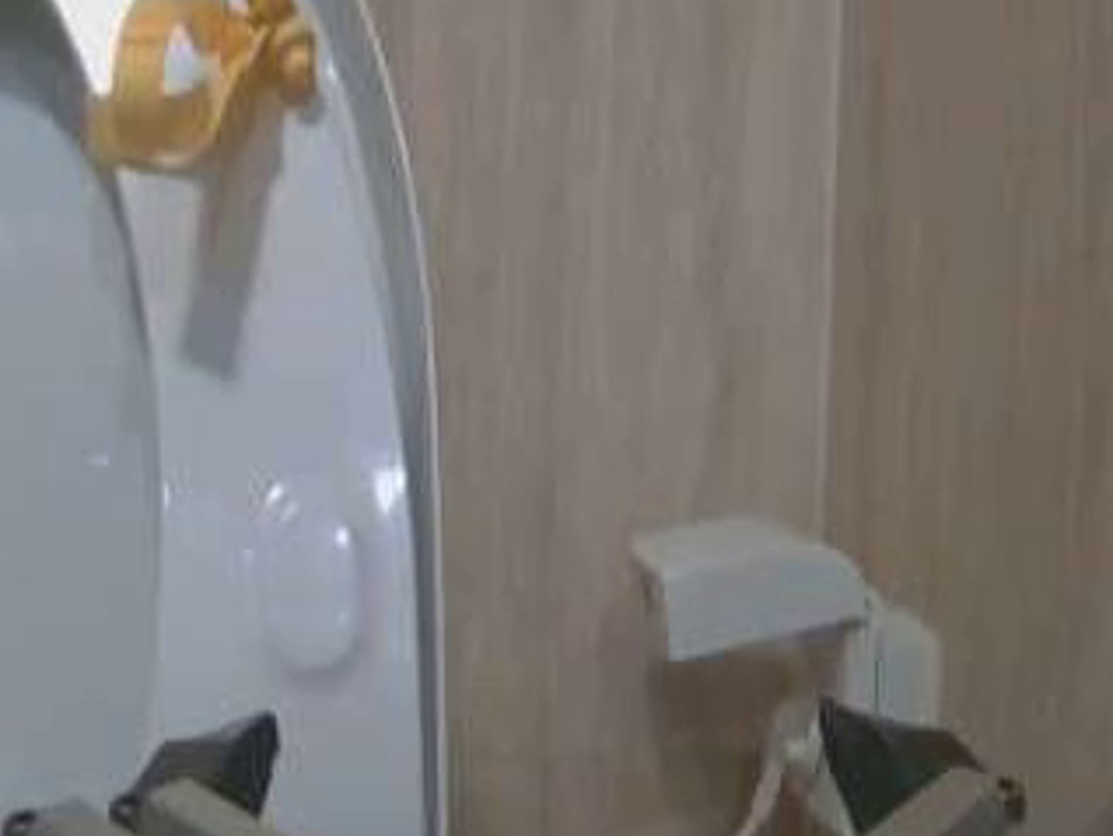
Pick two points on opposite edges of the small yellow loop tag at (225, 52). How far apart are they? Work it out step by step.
Actual size ~ 7.0 cm
Edges: (92, 110), (301, 21)
Size in pixels = sqrt((301 - 92)**2 + (110 - 21)**2) = 227 px
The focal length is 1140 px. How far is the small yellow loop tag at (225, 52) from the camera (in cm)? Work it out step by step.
Depth = focal length * actual size / size in pixels = 1140 * 7.0 / 227 = 35.2 cm
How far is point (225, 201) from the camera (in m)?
0.379
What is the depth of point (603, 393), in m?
0.688
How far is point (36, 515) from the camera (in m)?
0.404
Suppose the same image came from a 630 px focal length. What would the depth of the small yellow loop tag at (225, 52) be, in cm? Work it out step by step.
Depth = focal length * actual size / size in pixels = 630 * 7.0 / 227 = 19.4 cm
